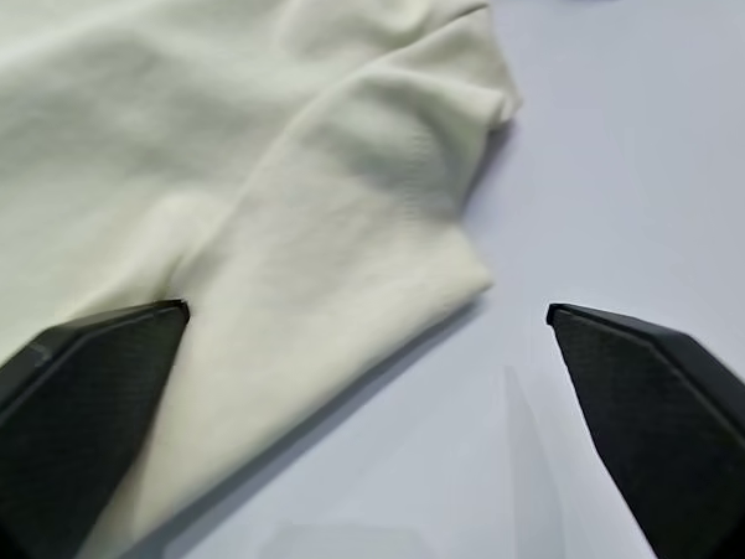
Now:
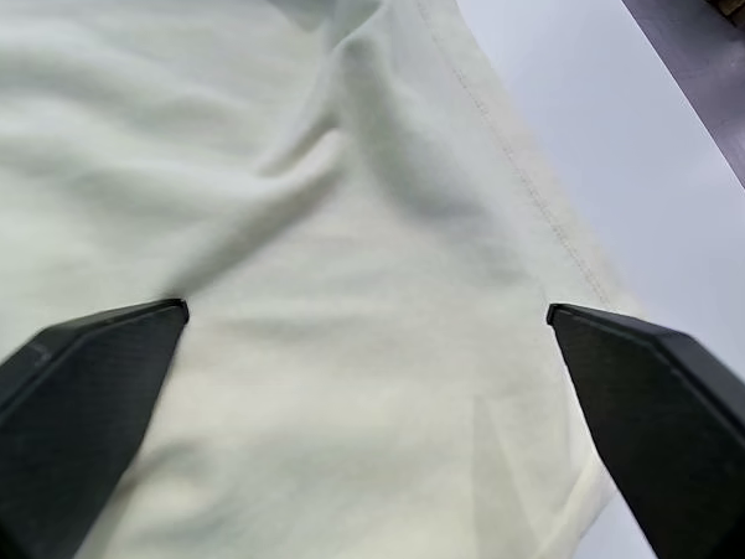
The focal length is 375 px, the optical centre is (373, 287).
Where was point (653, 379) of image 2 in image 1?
on the gripper
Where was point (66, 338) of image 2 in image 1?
on the gripper
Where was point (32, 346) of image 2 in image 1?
on the gripper
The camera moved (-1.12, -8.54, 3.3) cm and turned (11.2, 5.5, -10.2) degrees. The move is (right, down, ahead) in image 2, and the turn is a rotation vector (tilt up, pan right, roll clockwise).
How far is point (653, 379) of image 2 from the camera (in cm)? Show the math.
Same point in image 1: it moves with the camera, so can't triangulate
Depth by eye ≈ 6.4 cm
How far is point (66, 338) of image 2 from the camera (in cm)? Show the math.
Same point in image 1: it moves with the camera, so can't triangulate
Depth by eye ≈ 6.4 cm
